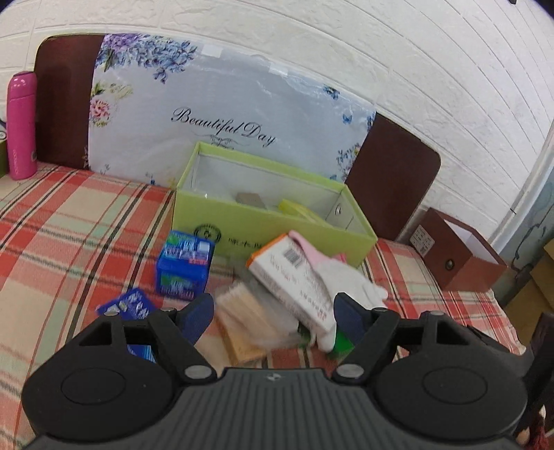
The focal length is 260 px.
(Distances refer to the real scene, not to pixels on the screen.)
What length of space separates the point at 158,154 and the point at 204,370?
0.411m

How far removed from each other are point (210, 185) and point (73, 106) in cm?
30.1

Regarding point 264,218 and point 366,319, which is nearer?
point 366,319

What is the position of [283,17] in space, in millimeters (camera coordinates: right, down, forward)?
(16, -336, 294)

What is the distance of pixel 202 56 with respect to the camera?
0.995ft

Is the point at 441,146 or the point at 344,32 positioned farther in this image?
the point at 441,146

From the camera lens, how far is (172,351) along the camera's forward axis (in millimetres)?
70

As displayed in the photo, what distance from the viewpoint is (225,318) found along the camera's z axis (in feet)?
0.801

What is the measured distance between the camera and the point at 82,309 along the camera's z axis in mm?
205

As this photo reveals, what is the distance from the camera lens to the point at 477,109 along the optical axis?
39.9 cm

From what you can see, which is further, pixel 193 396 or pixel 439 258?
pixel 439 258

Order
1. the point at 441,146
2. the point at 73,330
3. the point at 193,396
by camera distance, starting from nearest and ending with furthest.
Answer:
the point at 193,396
the point at 73,330
the point at 441,146

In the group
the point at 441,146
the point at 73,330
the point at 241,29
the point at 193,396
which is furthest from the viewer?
the point at 441,146

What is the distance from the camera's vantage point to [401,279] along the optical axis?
1.470 ft

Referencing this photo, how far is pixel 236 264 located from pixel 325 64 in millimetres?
344

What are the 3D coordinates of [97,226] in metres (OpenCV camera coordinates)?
(-0.239, -0.011, 0.290)

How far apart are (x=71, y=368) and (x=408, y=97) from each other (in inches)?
21.69

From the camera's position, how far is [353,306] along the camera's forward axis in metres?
0.114

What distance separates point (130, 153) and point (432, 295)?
63.7cm

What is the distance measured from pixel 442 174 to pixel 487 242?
0.305 m

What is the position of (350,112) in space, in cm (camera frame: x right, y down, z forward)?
(12.9, -20.5, 38.4)

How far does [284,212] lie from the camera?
46.7cm

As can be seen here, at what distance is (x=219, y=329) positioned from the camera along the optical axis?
255 millimetres
